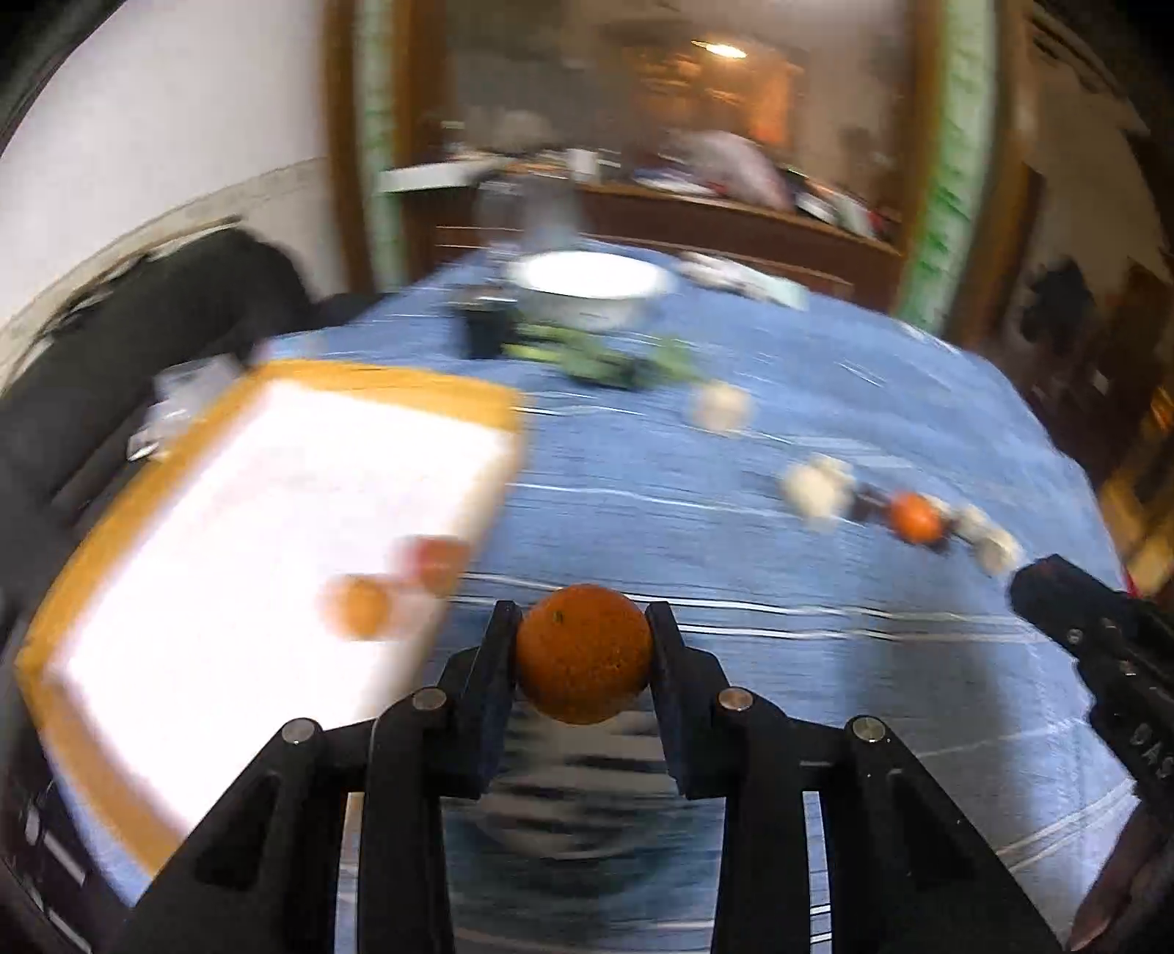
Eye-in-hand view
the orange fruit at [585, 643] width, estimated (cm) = 3.1
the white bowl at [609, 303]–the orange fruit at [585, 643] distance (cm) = 34.7
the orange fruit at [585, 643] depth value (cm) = 9.5
